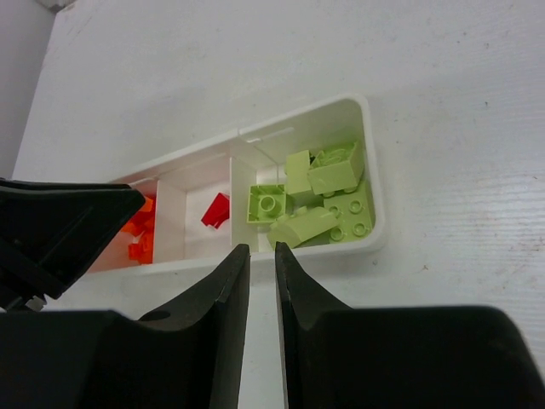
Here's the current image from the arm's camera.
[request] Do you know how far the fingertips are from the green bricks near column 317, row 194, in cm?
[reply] Approx. 10.0 centimeters.
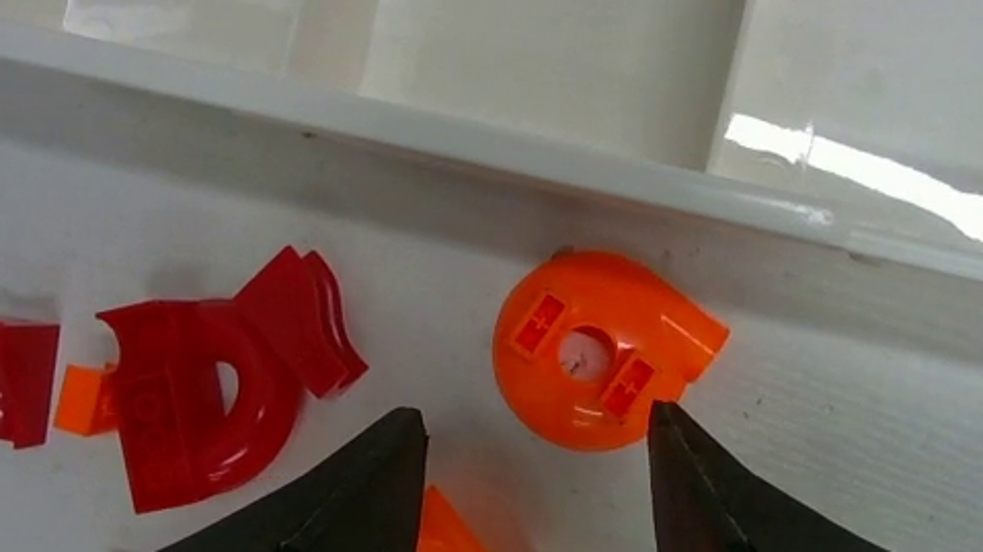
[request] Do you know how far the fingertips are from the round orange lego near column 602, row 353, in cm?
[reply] Approx. 4.4 centimeters.
